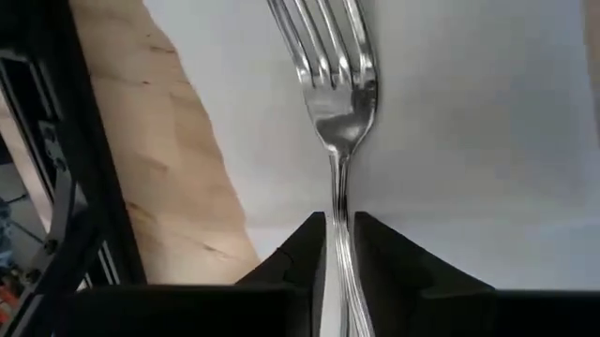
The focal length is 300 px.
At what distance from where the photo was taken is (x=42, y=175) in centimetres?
23.0

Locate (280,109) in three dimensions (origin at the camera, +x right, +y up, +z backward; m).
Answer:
(-0.009, 0.025, -0.123)

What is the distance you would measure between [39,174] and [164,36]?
0.583 feet

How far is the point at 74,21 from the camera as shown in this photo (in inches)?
6.59

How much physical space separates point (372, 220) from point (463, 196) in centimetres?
3.4

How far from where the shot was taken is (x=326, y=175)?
0.12 m

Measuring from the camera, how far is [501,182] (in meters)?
0.09

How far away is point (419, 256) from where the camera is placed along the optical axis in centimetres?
7.1

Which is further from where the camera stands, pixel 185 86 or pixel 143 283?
pixel 143 283

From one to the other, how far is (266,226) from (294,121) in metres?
0.06

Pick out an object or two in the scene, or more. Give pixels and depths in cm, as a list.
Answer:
- silver fork (335, 103): 10.9 cm

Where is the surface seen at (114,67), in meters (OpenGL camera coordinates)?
(-0.104, 0.058, -0.167)

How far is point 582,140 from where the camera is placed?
3.20 inches

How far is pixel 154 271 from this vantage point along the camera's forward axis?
242 mm

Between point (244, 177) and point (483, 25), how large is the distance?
0.11 m

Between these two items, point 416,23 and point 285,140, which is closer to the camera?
point 416,23

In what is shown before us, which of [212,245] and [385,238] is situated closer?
[385,238]

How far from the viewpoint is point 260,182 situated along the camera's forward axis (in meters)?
0.14
